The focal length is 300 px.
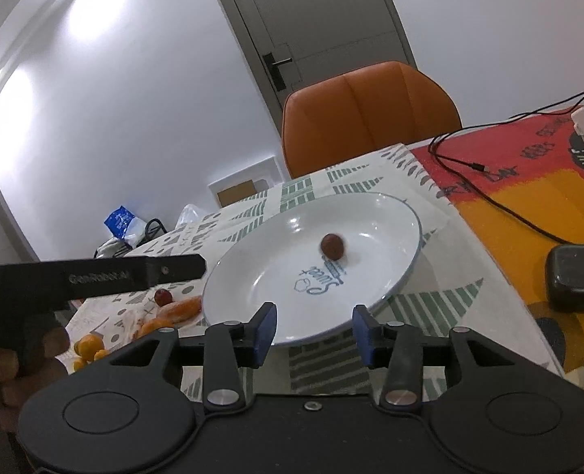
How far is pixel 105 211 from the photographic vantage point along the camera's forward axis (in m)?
1.961

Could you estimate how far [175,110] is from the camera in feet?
5.317

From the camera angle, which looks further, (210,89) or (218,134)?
(218,134)

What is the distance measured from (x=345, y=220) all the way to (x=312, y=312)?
0.115 metres

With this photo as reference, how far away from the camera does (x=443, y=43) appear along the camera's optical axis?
1.009m

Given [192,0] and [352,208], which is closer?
[352,208]

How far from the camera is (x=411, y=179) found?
0.351 meters

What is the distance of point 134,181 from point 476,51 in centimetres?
205.4

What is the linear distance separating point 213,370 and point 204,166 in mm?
1862

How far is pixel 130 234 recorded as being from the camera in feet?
5.940

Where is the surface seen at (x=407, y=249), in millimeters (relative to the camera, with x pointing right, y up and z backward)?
(89, -10, -224)

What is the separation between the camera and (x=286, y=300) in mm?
274

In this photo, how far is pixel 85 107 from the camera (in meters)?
1.580

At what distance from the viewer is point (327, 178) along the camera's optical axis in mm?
505

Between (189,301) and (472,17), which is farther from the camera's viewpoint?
(472,17)

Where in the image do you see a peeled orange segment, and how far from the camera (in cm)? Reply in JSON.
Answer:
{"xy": [180, 307], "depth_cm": 31.7}

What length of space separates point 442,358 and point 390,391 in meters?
0.034

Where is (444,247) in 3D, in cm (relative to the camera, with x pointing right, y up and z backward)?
(12.9, -0.9, -23.5)
